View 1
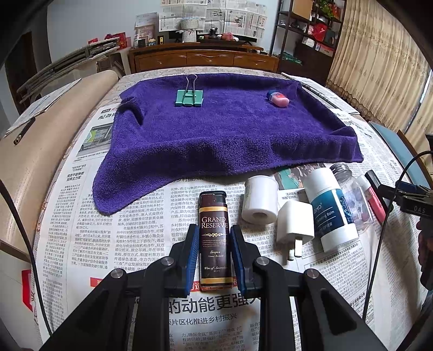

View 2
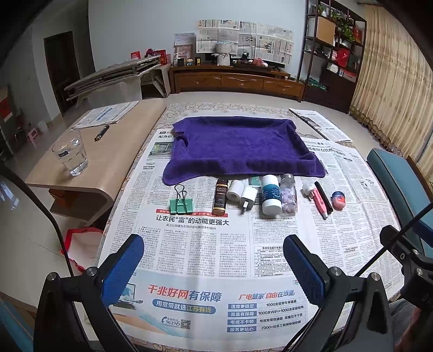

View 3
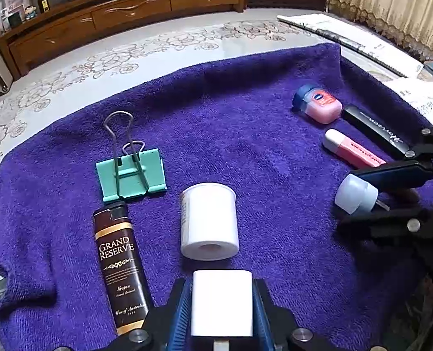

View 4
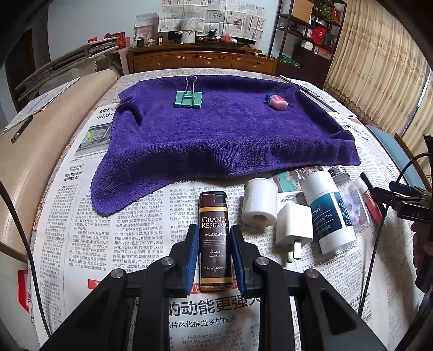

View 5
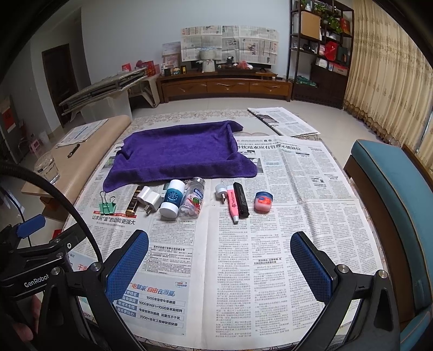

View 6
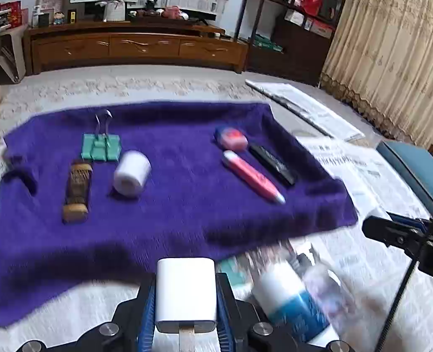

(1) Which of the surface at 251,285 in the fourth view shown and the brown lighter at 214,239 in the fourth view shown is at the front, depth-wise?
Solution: the surface at 251,285 in the fourth view shown
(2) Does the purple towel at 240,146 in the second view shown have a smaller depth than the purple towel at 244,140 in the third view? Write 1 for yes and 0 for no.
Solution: 0
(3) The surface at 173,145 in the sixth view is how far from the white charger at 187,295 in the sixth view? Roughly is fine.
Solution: 24 cm
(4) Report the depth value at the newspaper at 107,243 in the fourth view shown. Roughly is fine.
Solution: 11 cm
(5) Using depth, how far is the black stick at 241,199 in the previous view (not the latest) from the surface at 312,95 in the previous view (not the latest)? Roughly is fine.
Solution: 255 cm
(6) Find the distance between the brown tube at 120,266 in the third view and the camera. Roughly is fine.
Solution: 12 cm
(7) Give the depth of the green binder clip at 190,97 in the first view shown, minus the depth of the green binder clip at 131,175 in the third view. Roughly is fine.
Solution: 8 cm
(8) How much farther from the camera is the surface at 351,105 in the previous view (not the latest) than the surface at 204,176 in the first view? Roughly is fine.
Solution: 166 cm
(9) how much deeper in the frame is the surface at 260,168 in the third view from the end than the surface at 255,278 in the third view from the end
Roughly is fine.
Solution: 9 cm
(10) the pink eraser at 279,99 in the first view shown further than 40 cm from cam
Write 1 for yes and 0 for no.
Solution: 0
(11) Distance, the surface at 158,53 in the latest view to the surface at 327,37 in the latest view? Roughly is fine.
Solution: 182 cm
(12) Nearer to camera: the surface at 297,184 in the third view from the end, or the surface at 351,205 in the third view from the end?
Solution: the surface at 351,205 in the third view from the end
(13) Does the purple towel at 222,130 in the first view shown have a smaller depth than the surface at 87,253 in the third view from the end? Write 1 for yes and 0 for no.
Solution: 0
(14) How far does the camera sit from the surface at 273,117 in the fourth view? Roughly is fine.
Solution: 25 cm
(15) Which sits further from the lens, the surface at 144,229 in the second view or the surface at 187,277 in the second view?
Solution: the surface at 144,229 in the second view
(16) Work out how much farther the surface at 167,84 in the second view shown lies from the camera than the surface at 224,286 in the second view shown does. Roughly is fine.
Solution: 160 cm
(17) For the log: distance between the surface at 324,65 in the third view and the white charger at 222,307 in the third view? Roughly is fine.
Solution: 26 cm
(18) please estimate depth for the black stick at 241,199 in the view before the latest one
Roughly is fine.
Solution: 32 cm
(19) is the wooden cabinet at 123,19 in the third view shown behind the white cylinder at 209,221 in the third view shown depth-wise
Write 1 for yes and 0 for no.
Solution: 1
